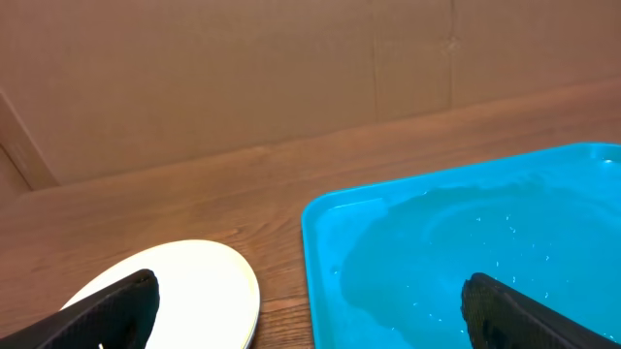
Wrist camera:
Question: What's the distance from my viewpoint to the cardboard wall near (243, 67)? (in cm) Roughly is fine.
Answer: About 56 centimeters.

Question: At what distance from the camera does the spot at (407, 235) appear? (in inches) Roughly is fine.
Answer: It's about 13 inches away.

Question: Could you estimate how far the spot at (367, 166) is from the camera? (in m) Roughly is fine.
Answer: It's 0.48 meters away.

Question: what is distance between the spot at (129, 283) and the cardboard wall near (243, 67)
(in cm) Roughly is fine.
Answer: It's about 53 centimeters.

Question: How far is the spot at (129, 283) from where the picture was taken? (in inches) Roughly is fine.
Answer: It's roughly 3 inches from the lens.

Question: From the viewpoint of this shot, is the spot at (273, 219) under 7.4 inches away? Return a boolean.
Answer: false

